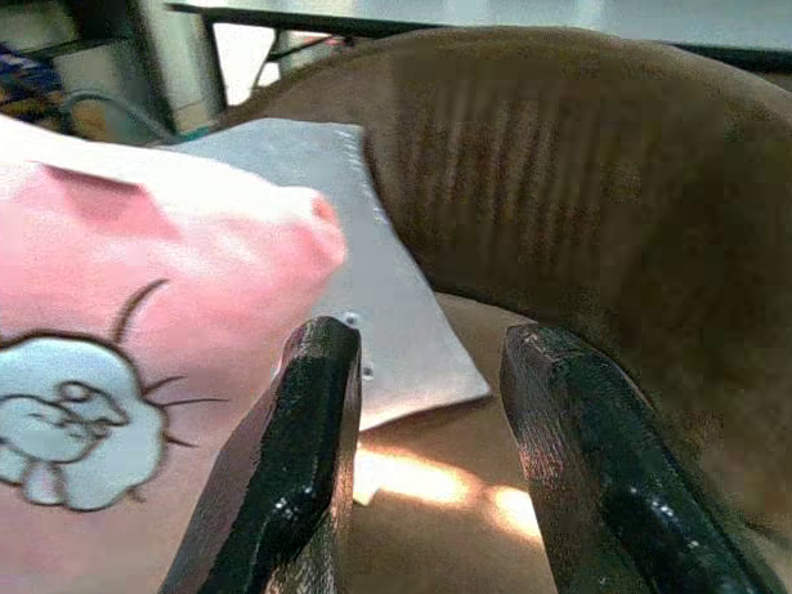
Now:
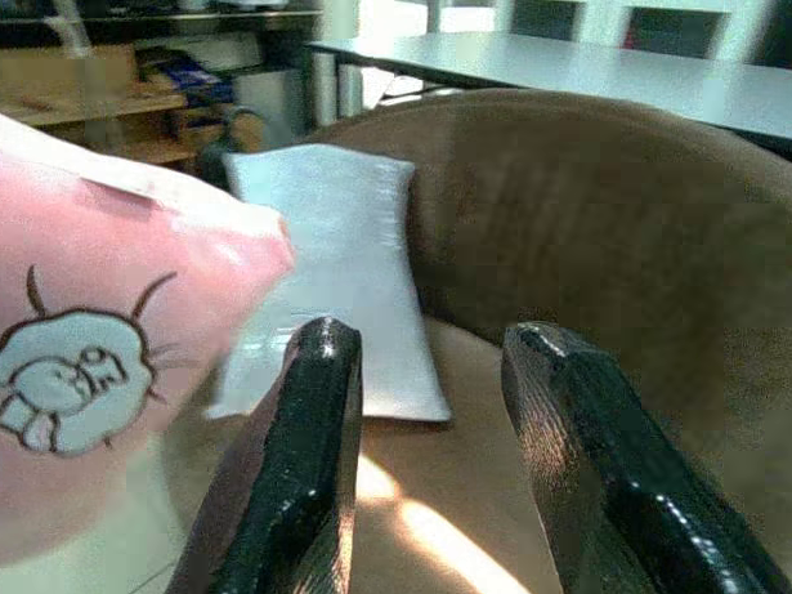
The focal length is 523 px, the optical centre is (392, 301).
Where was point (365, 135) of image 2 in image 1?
[300, 102]
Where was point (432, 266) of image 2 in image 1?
[400, 233]
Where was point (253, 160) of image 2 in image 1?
[193, 148]
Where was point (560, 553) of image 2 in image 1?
on the gripper
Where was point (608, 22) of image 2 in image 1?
out of view
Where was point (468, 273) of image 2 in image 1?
[443, 233]
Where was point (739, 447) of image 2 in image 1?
out of view
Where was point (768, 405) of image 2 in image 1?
out of view
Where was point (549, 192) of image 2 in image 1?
[516, 134]
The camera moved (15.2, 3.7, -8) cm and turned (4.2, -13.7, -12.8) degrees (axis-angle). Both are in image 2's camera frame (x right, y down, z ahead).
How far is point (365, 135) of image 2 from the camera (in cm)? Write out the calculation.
In image 1: (300, 102)
Lens distortion: small
Without the rotation = (300, 102) rotated by (-4.2, 13.7, 12.8) degrees = (467, 144)
Disparity in x = 467 − 365 = 102 px
Pixels from centre = 467 − 392 = 75 px
Depth = (focal length × move right − pixels from centre × move ahead) ÷ disparity = (523 × 15.2 − 75 × (-8)) ÷ 102 = (7949.6 − (-600)) ÷ 102 = 8549.6 ÷ 102 = 83.8 cm
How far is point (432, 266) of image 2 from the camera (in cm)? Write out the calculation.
In image 1: (400, 233)
Lens distortion: small
Without the rotation = (400, 233) rotated by (-4.2, 13.7, 12.8) degrees = (538, 288)
Disparity in x = 538 − 432 = 106 px
Pixels from centre = 538 − 392 = 146 px
Depth = (focal length × move right − pixels from centre × move ahead) ÷ disparity = (523 × 15.2 − 146 × (-8)) ÷ 106 = (7949.6 − (-1168)) ÷ 106 = 9117.6 ÷ 106 = 86.0 cm
